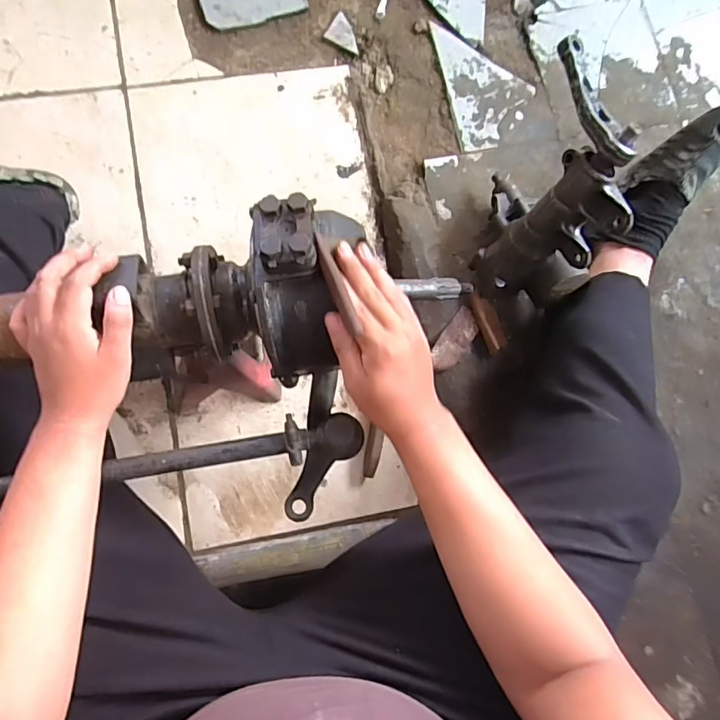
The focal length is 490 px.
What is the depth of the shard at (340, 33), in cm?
90.5
